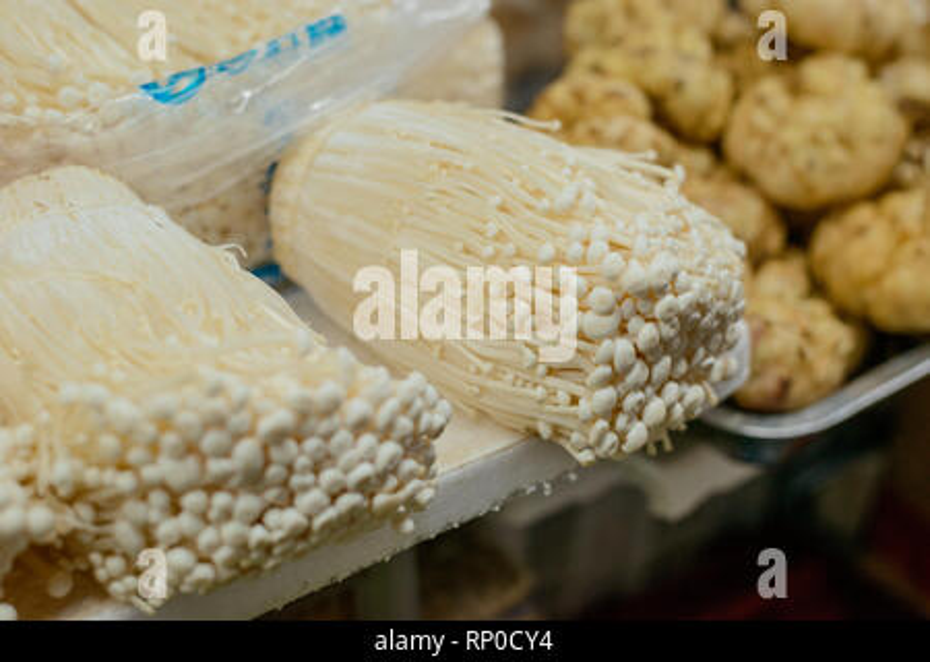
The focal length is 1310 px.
Is pixel 19,9 more distant from the camera than 0.6 meters? Yes or no? no
Is the enoki mushroom bundle seen at 532,226 more distant from the camera than 0.16 meters? Yes or no? yes
Is pixel 385,429 more distant from the camera than 0.6 meters? Yes or no? no
Is pixel 428,408 more distant from the camera than 0.7 meters? Yes or no? no
Is pixel 292,133 more distant from the camera than 0.31 meters? Yes or no? yes
How far are pixel 428,408 and the enoki mushroom bundle seen at 532,226 from each other (m)? Estimated: 0.066 meters.
